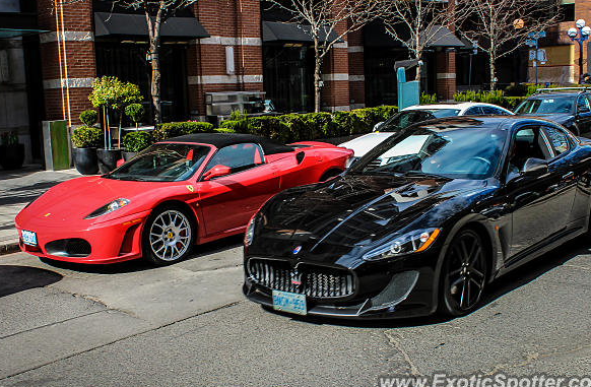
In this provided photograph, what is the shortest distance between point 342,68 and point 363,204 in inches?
778

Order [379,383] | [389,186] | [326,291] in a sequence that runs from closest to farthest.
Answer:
[379,383] → [326,291] → [389,186]

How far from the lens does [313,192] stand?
631cm

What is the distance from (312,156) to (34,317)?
473cm

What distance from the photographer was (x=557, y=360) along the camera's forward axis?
14.9ft

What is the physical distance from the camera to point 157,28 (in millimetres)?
14918

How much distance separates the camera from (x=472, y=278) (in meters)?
5.47

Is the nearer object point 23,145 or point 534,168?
point 534,168

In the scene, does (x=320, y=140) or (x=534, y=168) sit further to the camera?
(x=320, y=140)

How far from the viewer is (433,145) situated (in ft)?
21.7

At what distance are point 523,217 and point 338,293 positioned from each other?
2.05 meters

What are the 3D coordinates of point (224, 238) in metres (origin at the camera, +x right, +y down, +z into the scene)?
(-0.93, 0.59, 9.07)

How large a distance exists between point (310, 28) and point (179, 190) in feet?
54.8

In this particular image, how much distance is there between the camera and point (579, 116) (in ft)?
54.7

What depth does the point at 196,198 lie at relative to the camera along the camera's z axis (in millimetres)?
8001

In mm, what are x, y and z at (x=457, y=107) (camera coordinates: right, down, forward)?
(3266, -1740, 13840)

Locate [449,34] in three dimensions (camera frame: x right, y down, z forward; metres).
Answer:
(6.35, -6.58, 28.34)

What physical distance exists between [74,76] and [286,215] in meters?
13.0

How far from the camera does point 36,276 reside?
7543 mm

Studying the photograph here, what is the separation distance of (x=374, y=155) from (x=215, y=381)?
338 centimetres

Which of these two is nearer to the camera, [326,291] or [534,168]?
[326,291]

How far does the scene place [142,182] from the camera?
26.8ft

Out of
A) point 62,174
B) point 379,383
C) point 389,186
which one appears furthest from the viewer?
point 62,174
